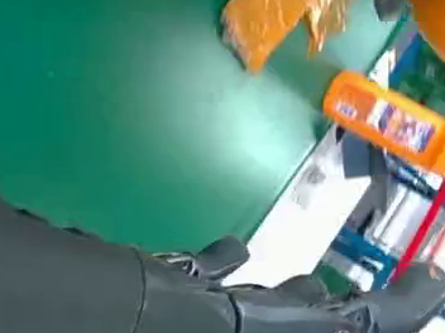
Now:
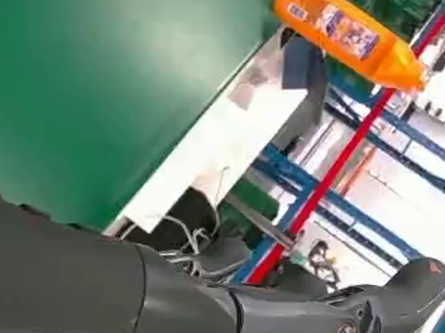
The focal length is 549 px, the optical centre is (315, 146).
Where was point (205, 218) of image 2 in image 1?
hidden
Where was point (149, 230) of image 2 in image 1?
out of view
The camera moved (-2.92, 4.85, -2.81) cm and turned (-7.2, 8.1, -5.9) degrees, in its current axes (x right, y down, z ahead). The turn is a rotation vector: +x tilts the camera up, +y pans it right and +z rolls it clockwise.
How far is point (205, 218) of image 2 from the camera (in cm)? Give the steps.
In image 1: hidden, so can't triangulate
Estimated depth ≈ 96.3 cm
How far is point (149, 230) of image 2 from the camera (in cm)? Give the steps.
In image 1: out of view, so can't triangulate
Estimated depth ≈ 90.5 cm
